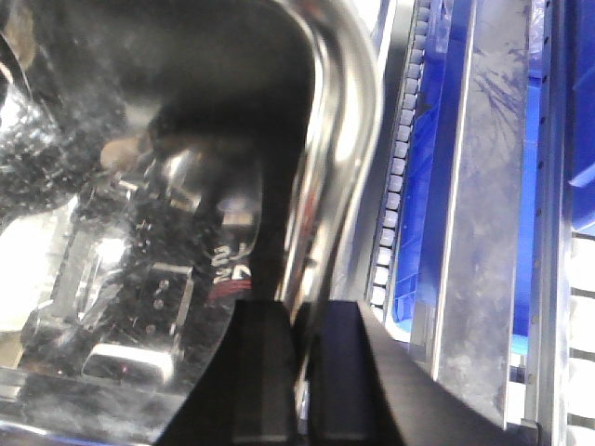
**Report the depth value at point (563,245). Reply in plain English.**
The estimated depth of point (563,245) from the camera is 300 mm.

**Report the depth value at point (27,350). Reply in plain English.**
The estimated depth of point (27,350) from the camera is 228 mm.

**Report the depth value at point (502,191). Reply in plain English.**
The estimated depth of point (502,191) from the camera is 258 mm.

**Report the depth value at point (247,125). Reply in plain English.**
The estimated depth of point (247,125) from the camera is 168 mm.

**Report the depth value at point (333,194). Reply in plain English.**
The estimated depth of point (333,194) from the camera is 103 mm.

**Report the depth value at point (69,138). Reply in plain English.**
The estimated depth of point (69,138) from the camera is 214 mm.

